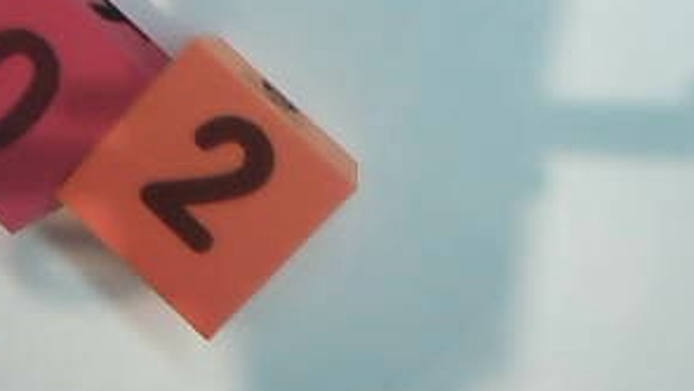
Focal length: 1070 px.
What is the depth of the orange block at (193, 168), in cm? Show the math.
True size ~ 4.9 cm
Opposite edges: (130, 109), (288, 257)
Size in the image = sqrt((288 - 130)**2 + (257 - 109)**2) = 216 px
Depth = focal length * true size / size in the image = 1070 * 4.9 / 216 = 24.3 cm
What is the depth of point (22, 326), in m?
0.302
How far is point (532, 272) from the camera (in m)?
0.283
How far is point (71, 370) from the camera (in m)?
0.300
